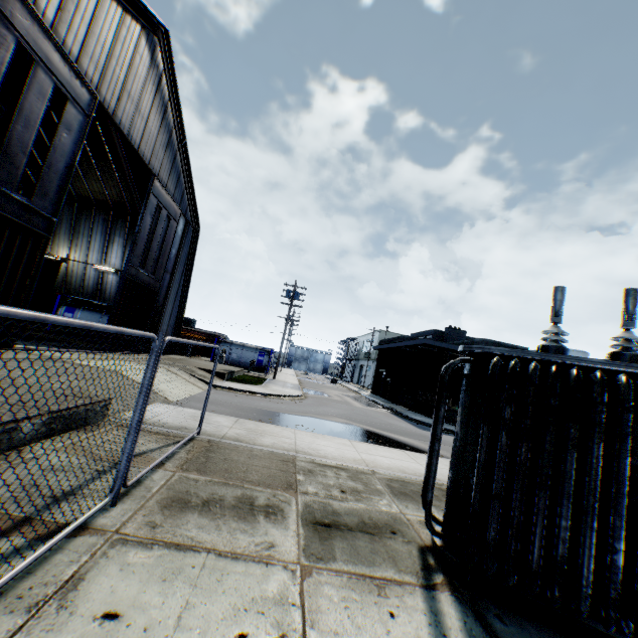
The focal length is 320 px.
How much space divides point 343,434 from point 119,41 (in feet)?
62.8

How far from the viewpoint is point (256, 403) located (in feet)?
51.6

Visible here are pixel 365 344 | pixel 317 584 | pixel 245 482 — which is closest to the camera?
pixel 317 584

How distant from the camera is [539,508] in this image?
3.43m

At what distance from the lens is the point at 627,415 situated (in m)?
3.23

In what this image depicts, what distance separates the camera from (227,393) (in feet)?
55.0

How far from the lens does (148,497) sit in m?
4.39

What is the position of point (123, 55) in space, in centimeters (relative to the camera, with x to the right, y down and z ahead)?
(-873, -1171, 1439)

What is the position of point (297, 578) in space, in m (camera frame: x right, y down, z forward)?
(-0.23, 2.74, 3.39)

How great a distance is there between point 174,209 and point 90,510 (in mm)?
22351

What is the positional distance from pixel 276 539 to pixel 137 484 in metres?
2.24

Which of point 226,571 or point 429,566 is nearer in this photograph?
point 226,571

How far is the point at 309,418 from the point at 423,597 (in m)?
11.3

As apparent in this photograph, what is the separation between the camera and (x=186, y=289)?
2769cm

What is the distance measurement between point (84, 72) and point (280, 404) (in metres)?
16.3

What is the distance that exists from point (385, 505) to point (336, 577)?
2562 millimetres

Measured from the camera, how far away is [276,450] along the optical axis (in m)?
7.83

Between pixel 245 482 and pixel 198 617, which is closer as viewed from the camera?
pixel 198 617

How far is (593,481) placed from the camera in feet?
10.7

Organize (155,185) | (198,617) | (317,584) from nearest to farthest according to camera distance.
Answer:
(198,617)
(317,584)
(155,185)

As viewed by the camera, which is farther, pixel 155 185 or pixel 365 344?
pixel 365 344

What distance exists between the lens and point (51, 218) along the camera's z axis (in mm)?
12273

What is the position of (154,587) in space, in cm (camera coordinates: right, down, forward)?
(-147, 240, 288)
